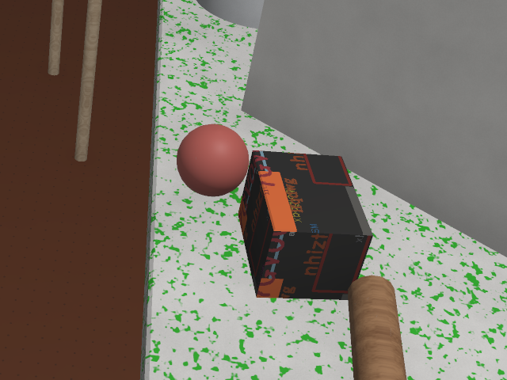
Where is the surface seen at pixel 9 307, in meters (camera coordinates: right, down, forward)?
(-0.448, 0.216, 1.628)

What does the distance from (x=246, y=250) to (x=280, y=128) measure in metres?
0.13

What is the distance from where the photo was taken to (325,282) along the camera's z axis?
0.47 metres

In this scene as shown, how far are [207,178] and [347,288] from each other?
0.333ft

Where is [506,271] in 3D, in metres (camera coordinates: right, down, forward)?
(0.150, 0.048, 0.528)

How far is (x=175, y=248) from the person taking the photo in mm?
488

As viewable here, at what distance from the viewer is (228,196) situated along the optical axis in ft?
1.75

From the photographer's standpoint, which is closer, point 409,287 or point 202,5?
point 409,287

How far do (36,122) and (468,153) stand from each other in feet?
5.64

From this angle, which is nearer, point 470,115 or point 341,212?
point 341,212

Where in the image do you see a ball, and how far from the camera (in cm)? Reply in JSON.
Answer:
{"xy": [212, 160], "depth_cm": 50.3}

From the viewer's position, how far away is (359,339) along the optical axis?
16.95 inches

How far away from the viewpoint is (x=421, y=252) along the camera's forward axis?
1.730ft

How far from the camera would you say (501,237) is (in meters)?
0.54

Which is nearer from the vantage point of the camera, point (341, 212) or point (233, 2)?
point (341, 212)

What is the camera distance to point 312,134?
0.59 m

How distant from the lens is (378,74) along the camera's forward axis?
54.1 cm

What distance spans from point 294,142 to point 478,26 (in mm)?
155
